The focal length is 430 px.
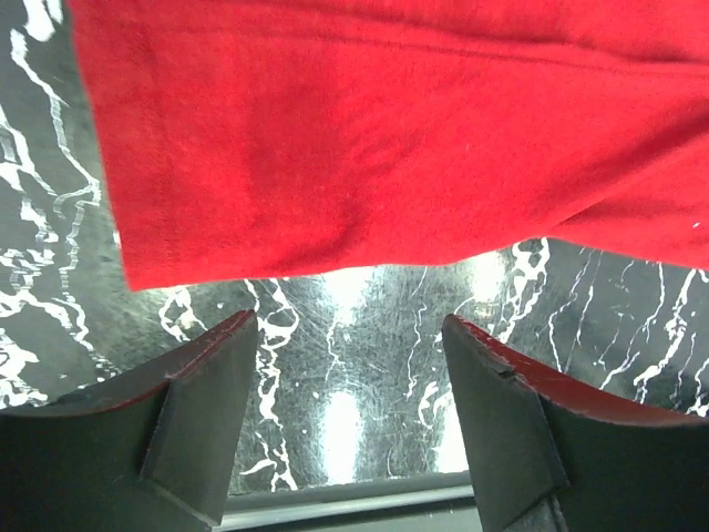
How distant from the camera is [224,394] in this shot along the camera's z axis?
0.370 feet

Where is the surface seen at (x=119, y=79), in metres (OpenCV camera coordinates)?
(-0.102, -0.082, 0.184)

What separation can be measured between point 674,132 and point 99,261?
31.5 centimetres

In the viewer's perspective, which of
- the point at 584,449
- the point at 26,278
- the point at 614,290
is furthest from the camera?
the point at 614,290

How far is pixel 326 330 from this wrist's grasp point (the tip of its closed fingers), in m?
0.112

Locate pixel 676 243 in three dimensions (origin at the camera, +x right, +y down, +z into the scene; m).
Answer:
(0.202, -0.017, 0.269)

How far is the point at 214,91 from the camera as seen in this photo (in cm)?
19.2

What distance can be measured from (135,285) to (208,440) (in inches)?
5.28

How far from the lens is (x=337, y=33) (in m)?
0.194

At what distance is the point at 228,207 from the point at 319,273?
5.7cm

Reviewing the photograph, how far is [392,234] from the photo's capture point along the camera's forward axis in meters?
0.224

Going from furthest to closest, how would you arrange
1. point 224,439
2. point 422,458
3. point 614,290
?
point 422,458 > point 614,290 > point 224,439

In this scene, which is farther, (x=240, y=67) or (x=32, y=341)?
(x=32, y=341)

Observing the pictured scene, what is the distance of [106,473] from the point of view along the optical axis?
6.0 centimetres

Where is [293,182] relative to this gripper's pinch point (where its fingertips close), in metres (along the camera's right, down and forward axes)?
(-0.029, -0.062, 0.063)

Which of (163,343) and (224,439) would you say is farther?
(163,343)

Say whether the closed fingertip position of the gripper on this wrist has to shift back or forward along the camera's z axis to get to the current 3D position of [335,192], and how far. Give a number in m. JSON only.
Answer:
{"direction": "forward", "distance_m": 0.067}

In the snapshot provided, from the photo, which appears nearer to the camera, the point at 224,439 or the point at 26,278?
the point at 224,439

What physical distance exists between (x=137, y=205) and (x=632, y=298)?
309 millimetres

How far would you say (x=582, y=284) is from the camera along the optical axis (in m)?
0.280

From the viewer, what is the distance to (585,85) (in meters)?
0.222

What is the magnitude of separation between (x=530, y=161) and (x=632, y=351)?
0.182 metres

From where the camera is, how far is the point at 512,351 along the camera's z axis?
108 millimetres

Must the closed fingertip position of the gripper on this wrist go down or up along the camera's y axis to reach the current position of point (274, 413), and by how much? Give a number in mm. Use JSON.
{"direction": "down", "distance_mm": 73}

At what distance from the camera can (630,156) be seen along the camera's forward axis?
0.238 metres

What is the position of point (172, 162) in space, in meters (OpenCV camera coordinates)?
(-0.085, -0.050, 0.199)

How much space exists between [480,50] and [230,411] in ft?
0.628
